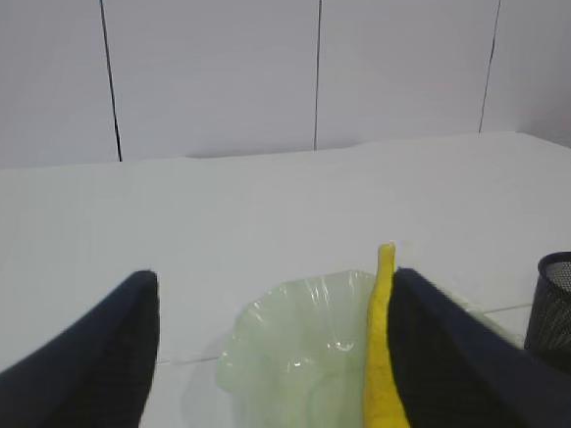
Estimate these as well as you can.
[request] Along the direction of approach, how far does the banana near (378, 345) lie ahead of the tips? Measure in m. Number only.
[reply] 0.203
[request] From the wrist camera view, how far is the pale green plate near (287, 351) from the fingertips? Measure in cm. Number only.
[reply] 28.6
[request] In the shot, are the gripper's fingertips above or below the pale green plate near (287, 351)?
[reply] above
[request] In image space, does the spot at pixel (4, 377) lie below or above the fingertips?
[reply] below
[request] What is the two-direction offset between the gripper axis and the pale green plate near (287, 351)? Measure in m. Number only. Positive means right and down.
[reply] 0.015, 0.195
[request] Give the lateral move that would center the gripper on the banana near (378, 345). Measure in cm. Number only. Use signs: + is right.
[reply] 8.4
